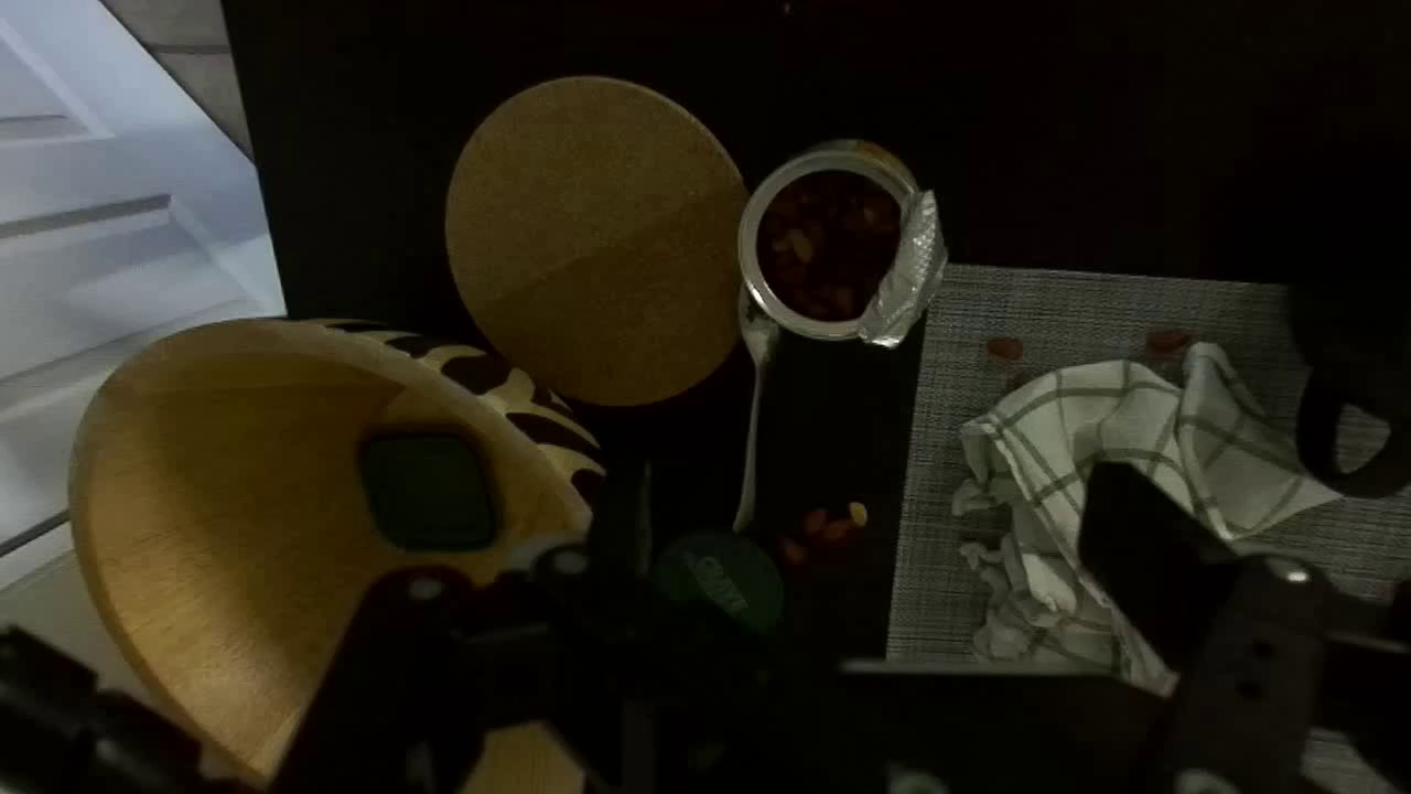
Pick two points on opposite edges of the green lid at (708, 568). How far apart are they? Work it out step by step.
True size ≈ 8.3 cm
Edge pixels: (662, 549), (784, 599)
Apparent size = √((784 - 662)² + (599 - 549)²) = 132 px
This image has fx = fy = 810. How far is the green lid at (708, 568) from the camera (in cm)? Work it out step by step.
Depth = focal length × true size / apparent size = 810 × 8.3 / 132 = 50.9 cm
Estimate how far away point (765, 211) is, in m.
0.369
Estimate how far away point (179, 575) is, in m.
0.454
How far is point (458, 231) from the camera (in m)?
0.460
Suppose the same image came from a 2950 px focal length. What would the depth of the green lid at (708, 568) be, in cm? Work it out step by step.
Depth = focal length × true size / apparent size = 2950 × 8.3 / 132 = 185.5 cm
